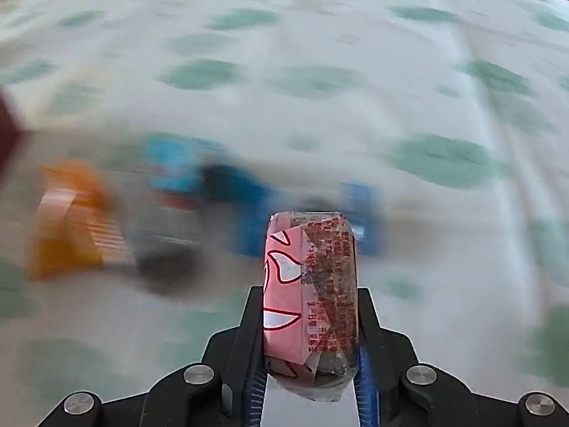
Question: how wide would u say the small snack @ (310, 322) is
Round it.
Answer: approx. 1 in

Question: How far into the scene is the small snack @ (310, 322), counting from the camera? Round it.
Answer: approx. 4 in

